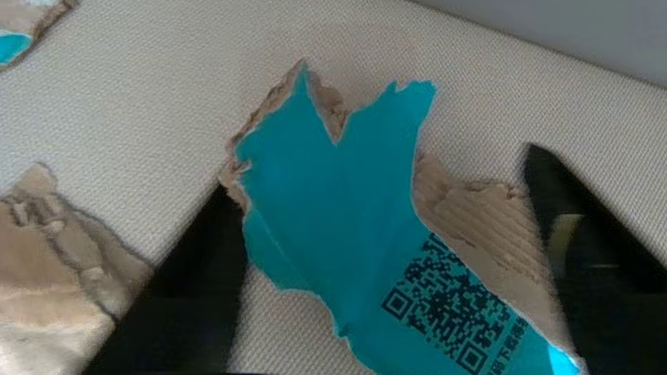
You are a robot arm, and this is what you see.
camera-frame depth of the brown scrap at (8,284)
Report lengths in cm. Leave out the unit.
12.2
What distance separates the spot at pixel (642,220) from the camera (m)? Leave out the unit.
0.157
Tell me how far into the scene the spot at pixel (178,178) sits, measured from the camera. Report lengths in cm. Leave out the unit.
14.5
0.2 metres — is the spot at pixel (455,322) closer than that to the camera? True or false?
true
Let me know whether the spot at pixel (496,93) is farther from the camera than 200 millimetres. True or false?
false
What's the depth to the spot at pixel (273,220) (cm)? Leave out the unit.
9.7
